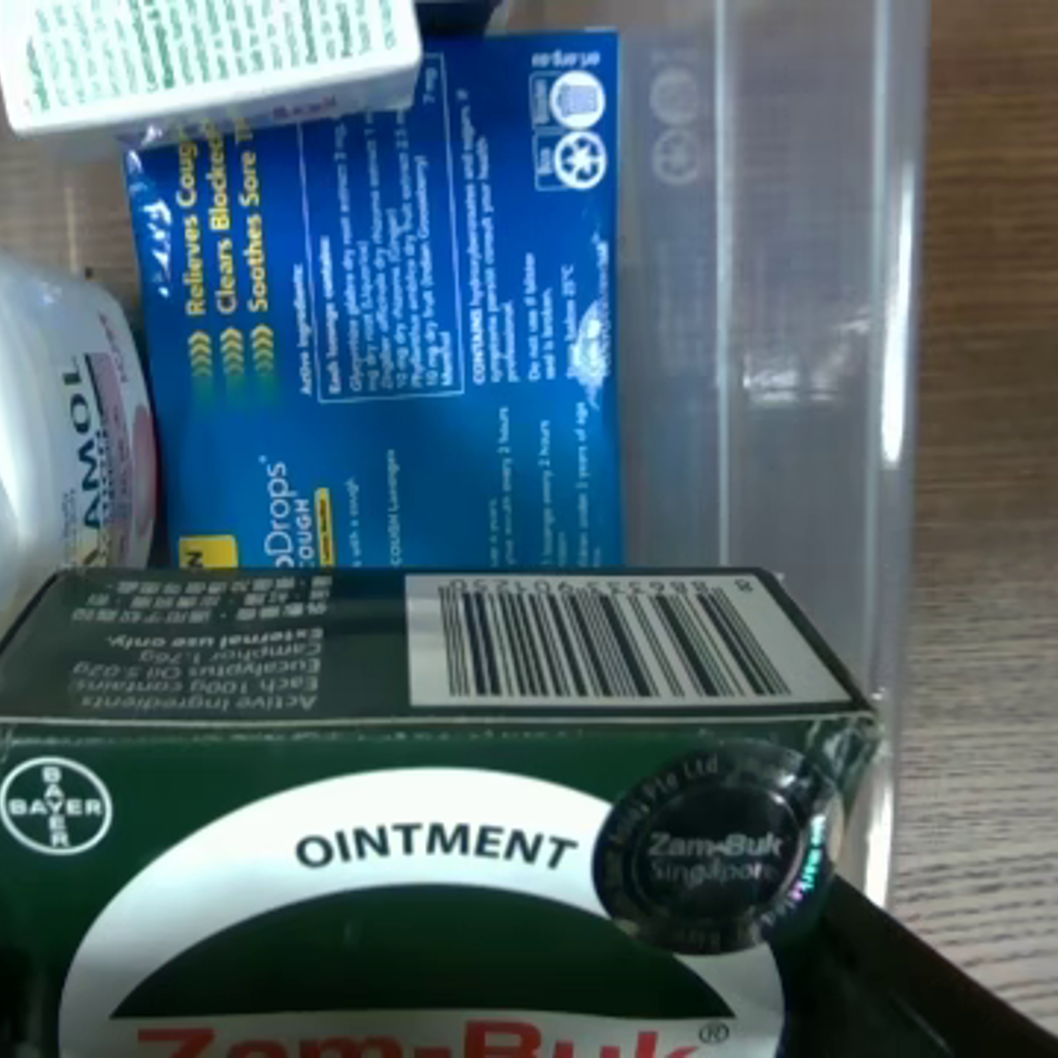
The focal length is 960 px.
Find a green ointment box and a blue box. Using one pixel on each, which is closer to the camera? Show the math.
Green ointment box: pixel (404, 812), depth ≈ 6.4 cm
Blue box: pixel (377, 248), depth ≈ 15.3 cm
Compare the depths: 6.4 < 15.3
Answer: green ointment box
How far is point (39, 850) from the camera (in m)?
0.065
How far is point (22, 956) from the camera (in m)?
0.069
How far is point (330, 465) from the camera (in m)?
0.158
